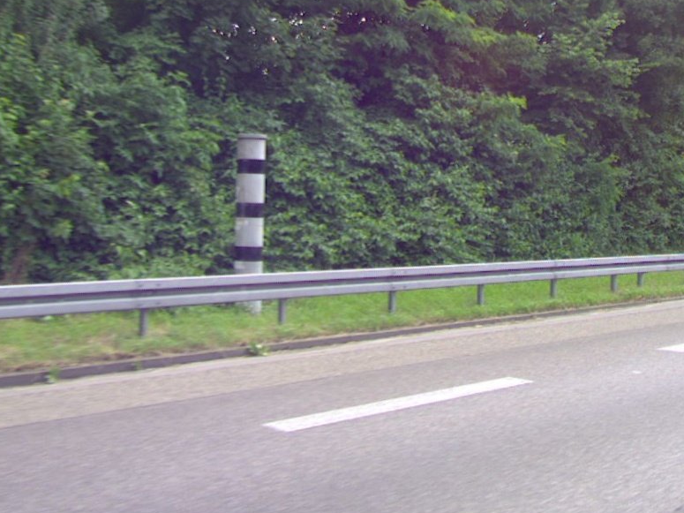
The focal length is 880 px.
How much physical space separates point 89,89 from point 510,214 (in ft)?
30.3

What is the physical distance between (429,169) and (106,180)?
269 inches

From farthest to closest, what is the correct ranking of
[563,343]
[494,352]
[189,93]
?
[189,93] > [563,343] > [494,352]

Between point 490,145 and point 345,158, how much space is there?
12.3 feet

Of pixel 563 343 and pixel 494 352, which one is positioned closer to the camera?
pixel 494 352

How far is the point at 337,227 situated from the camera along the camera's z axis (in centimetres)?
1497

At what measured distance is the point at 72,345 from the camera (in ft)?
28.6

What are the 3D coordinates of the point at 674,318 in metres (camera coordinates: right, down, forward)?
(4.94, 0.88, 13.58)

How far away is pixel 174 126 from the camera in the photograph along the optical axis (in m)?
13.6

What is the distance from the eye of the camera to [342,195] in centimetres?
1504

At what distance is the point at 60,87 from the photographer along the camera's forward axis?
471 inches

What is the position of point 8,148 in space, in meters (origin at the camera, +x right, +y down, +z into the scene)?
(-4.44, -1.37, 11.30)

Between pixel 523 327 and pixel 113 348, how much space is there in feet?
19.4

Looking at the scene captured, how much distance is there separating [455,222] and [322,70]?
148 inches

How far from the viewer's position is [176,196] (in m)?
13.1

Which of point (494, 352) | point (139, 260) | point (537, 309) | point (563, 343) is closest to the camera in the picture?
point (494, 352)

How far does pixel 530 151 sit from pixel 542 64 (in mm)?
1848

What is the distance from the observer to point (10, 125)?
11.1 metres

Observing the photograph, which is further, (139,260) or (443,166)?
(443,166)

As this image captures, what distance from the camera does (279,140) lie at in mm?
14424

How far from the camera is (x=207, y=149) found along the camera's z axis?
1418 centimetres

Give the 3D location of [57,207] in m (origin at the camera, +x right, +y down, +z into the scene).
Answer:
(-3.81, -0.64, 11.50)

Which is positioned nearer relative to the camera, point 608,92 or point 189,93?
point 189,93
